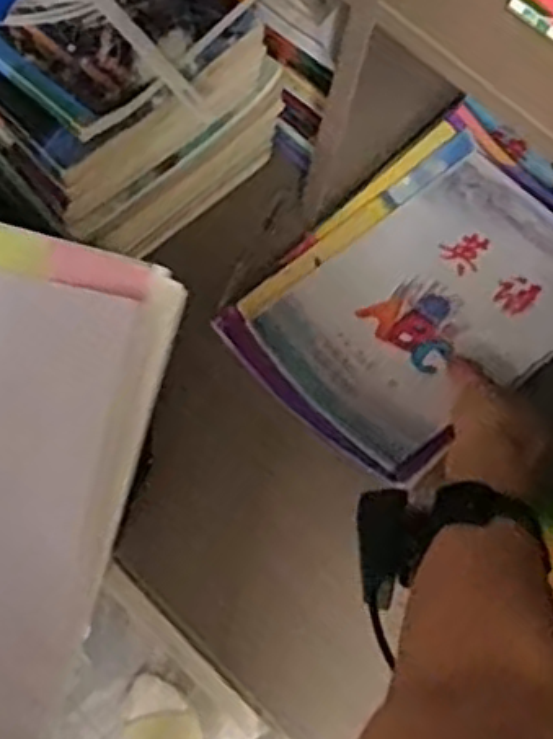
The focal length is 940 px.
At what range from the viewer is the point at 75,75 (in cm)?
61.7

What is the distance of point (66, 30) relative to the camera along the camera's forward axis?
629 millimetres

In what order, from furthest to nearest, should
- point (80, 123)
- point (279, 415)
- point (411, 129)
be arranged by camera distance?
point (411, 129) > point (279, 415) > point (80, 123)

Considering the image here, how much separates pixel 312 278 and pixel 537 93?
0.23 metres

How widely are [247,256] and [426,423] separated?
0.660 ft

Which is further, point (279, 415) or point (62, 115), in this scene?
point (279, 415)

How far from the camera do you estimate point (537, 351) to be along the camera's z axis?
75.2 cm

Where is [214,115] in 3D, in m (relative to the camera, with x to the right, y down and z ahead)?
(-0.046, -0.188, 0.688)

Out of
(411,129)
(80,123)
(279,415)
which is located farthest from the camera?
(411,129)

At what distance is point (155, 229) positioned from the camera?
2.436 ft

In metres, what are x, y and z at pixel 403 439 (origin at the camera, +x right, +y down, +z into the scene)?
(0.096, 0.053, 0.737)

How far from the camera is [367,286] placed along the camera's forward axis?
77.7cm

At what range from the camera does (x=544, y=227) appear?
0.81 meters

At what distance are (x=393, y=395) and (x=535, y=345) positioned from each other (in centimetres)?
11.6

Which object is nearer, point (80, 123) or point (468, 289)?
point (80, 123)

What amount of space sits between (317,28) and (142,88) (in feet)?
0.61

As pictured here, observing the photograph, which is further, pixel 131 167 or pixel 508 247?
pixel 508 247

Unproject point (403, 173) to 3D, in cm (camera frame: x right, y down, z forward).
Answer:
(10.7, -16.8, 81.5)

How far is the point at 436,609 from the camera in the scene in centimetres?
49.1

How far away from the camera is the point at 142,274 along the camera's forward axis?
1.663ft

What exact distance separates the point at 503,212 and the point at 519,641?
1.459 ft

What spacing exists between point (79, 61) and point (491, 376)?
0.39m

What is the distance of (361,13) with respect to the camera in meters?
0.55
